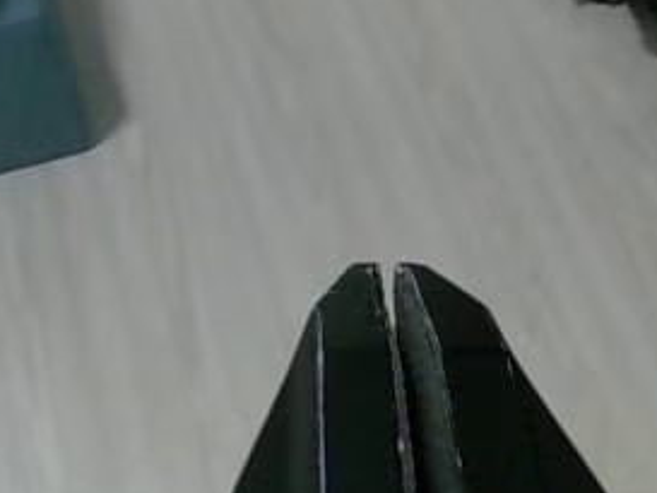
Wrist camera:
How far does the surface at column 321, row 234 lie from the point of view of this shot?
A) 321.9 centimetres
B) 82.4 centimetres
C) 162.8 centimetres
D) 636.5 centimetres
B

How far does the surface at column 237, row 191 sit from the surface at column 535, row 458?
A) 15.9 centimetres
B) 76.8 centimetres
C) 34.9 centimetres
B

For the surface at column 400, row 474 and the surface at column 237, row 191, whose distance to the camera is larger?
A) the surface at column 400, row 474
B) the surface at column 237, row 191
B

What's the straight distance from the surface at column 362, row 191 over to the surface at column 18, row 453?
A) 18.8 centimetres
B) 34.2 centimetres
B

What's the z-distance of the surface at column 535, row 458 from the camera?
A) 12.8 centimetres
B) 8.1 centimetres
B

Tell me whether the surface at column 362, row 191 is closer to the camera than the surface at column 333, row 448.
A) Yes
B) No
B

